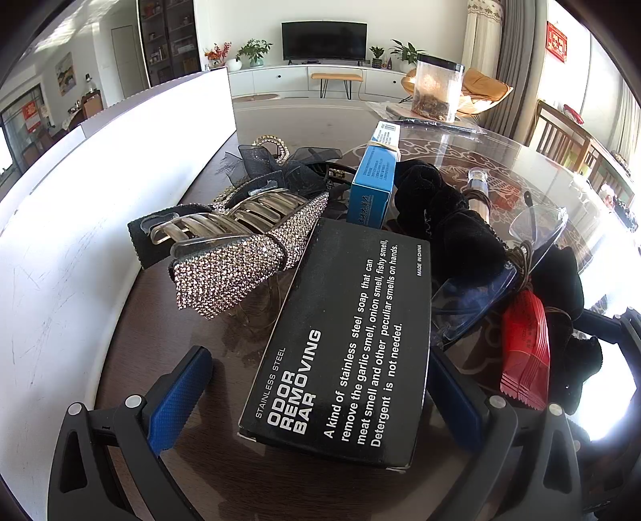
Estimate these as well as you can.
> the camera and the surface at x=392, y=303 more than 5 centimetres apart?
Yes
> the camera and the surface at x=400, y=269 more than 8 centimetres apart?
Yes
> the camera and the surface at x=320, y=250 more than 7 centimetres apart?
Yes
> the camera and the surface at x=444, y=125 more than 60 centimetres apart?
No
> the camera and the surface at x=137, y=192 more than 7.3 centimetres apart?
Yes
